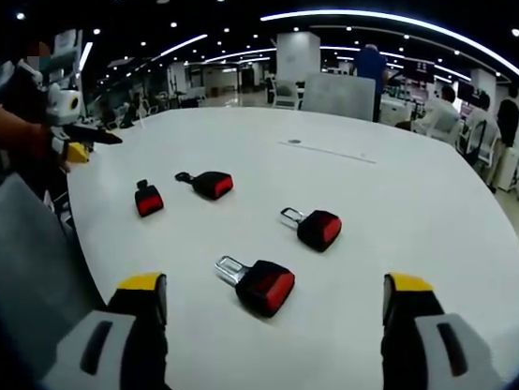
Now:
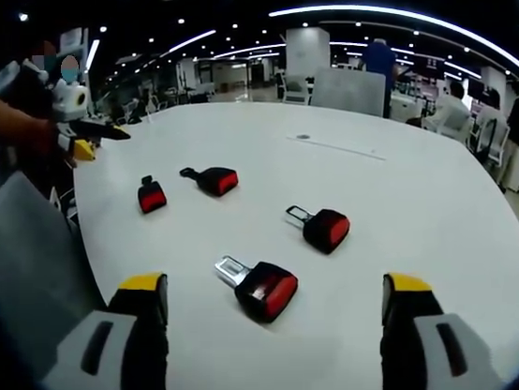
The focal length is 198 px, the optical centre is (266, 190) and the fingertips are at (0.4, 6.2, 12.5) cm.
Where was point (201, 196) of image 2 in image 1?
[197, 199]
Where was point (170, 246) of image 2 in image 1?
[168, 248]
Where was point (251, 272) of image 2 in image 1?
[250, 270]
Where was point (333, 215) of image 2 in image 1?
[326, 215]
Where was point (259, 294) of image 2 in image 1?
[259, 290]
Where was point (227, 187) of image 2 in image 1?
[222, 191]
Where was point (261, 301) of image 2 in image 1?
[261, 297]
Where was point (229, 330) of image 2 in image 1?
[231, 326]
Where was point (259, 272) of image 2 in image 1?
[258, 270]
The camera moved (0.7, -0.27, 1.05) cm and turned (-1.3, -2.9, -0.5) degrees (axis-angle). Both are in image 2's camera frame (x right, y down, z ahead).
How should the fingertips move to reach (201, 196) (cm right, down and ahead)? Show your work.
Match in image 1: (197, 199)
Lens distortion: small
Without the rotation = (197, 199) rotated by (1.3, 2.9, 0.5) degrees = (208, 194)
Disparity in x = 208 − 201 = 7 px, too small to triangulate
Estimated depth ≈ 33.1 cm
Right of the camera ≈ -11.2 cm
Down from the camera ≈ 1.1 cm
From the fingertips = (right, down, depth) − fingertips = (-11.2, 1.1, 33.1) − (0.4, 6.2, 12.5) = (-11.6, -5.1, 20.6) cm
Is that point where the fingertips would close? no
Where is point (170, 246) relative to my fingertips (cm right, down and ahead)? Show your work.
Match in image 1: (168, 248)
Lens distortion: large, but it mostly cancels out here
Without the rotation = (168, 248) rotated by (1.3, 2.9, 0.5) degrees = (180, 241)
Disparity in x = 180 − 170 = 10 px
Pixels from centre = 180 − 266 = -86 px
Depth = (focal length × move right − pixels from centre × move ahead) / disparity = (198 × 0.7 − (-86) × 1.05) / 10 = (138.6 − (-90.3)) / 10 = 228.9 / 10 = 22.9 cm
Right of the camera ≈ -12.6 cm
Down from the camera ≈ 7.3 cm
From the fingertips = (right, down, depth) − fingertips = (-12.6, 7.3, 22.9) − (0.4, 6.2, 12.5) = (-13.0, 1.1, 10.4) cm
Is that point where the fingertips would close? no
